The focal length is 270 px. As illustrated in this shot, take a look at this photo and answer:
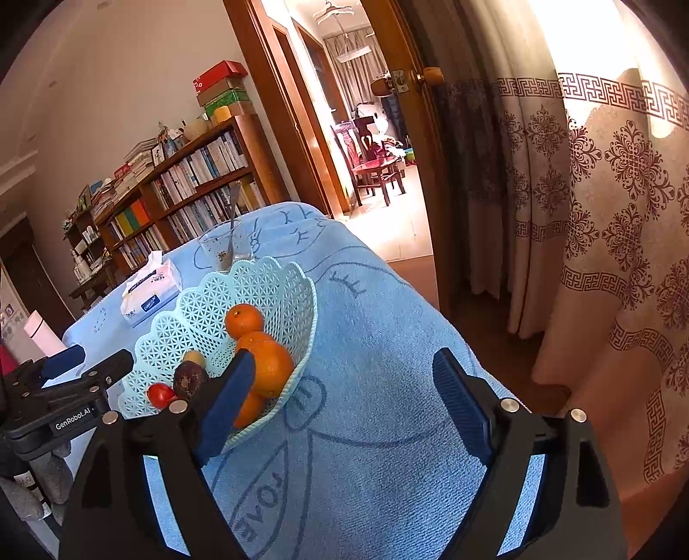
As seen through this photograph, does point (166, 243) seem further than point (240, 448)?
Yes

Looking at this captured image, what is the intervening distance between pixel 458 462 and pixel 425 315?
103 millimetres

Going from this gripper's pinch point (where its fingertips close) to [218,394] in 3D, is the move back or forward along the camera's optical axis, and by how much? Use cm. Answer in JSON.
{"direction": "back", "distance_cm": 5.2}

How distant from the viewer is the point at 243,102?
104.2cm

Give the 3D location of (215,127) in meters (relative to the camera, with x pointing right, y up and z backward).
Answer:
(-0.592, 0.726, -0.989)

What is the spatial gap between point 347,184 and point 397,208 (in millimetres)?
578

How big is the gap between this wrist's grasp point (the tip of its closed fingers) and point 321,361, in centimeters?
7.5

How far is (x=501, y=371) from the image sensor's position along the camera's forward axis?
2.552 ft

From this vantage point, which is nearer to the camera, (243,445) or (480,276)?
(243,445)

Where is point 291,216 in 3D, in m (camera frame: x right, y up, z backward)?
(-0.093, 0.123, -0.477)

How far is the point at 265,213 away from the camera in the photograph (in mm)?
521

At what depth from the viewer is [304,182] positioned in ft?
4.450

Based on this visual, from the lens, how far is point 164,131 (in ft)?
3.483

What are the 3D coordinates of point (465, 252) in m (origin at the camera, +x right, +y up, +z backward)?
(0.495, 0.120, -0.977)

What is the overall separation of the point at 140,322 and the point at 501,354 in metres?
1.077

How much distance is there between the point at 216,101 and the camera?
97.9 centimetres

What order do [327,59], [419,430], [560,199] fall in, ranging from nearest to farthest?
[419,430] < [560,199] < [327,59]

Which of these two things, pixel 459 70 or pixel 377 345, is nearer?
pixel 377 345

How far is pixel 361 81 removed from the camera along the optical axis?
3.823 meters

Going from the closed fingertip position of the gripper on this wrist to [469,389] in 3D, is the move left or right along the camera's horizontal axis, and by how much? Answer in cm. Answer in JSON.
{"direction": "right", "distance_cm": 4.3}

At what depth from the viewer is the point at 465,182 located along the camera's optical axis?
828mm

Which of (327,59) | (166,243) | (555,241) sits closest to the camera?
(555,241)

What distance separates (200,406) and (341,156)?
2.749 m

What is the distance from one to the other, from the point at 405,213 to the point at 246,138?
1.650 meters

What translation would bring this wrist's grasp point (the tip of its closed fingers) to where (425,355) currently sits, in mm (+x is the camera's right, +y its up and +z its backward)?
(51, -9, -25)

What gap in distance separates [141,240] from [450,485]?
215.5cm

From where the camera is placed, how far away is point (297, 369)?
141 millimetres
